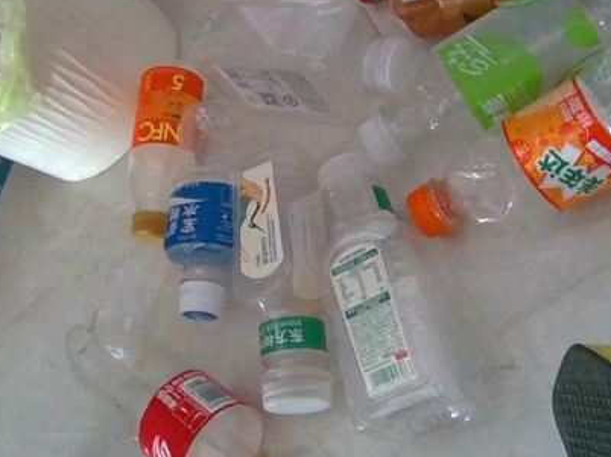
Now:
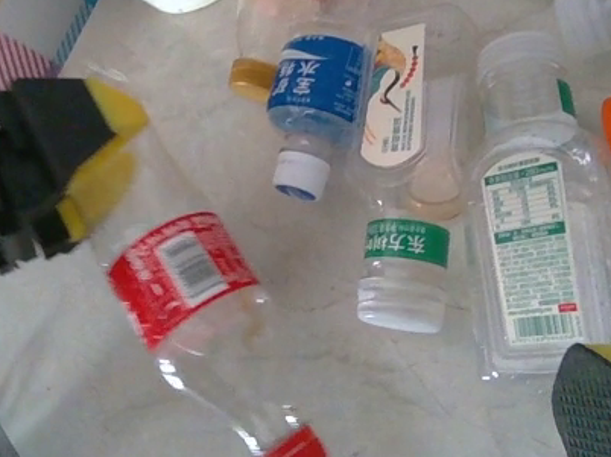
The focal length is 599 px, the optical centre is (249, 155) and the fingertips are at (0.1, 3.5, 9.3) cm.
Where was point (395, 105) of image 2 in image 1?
[260, 227]
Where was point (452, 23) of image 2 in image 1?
[293, 156]
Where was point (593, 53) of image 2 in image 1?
[393, 162]
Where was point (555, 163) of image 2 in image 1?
[375, 248]
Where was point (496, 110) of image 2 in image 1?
[336, 216]
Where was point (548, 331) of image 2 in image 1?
[392, 377]
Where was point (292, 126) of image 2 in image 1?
[188, 260]
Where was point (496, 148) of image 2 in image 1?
[336, 245]
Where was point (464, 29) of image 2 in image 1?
[301, 159]
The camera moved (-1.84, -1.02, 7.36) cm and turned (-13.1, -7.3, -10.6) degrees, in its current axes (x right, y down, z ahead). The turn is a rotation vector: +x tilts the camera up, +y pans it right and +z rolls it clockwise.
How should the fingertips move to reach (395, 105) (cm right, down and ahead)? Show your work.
Same point in image 1: (260, 227)
Lens distortion: small
Corrected for the turn = (260, 227) rotated by (13.1, 7.3, 10.6) degrees = (336, 98)
Shift in x = 336 - 395 = -59 px
Pixels from centre = 336 - 249 = 87 px
Depth = (focal length * move right - pixels from centre * move ahead) / shift = (599 * (-1.84) - 87 * 7.36) / (-59) = (-1102.16 - 640.32) / (-59) = -1742.48 / (-59) = 29.5 cm
Right of the camera = (x - centre x) * depth / focal length = (395 - 249) * 29.5 / 599 = 7.2 cm
Down from the camera = (y - centre y) * depth / focal length = (105 - 155) * 29.5 / 599 = -2.5 cm
Offset = (right, down, depth) - fingertips = (7.2, -2.5, 29.5) - (0.1, 3.5, 9.3) = (7.1, -6.0, 20.2) cm
Between the fingers? no
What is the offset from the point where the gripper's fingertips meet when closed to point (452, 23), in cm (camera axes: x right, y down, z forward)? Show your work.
Same point in image 1: (293, 156)
Lens distortion: small
Corrected for the turn = (293, 156) rotated by (13.1, 7.3, 10.6) degrees = (385, 32)
Shift in x = 385 - 452 = -67 px
Pixels from centre = 385 - 249 = 136 px
Depth = (focal length * move right - pixels from centre * move ahead) / shift = (599 * (-1.84) - 136 * 7.36) / (-67) = (-1102.16 - 1000.96) / (-67) = -2103.12 / (-67) = 31.4 cm
Right of the camera = (x - centre x) * depth / focal length = (452 - 249) * 31.4 / 599 = 10.6 cm
Down from the camera = (y - centre y) * depth / focal length = (23 - 155) * 31.4 / 599 = -6.9 cm
Offset = (right, down, depth) - fingertips = (10.6, -6.9, 31.4) - (0.1, 3.5, 9.3) = (10.5, -10.4, 22.1) cm
Between the fingers? no
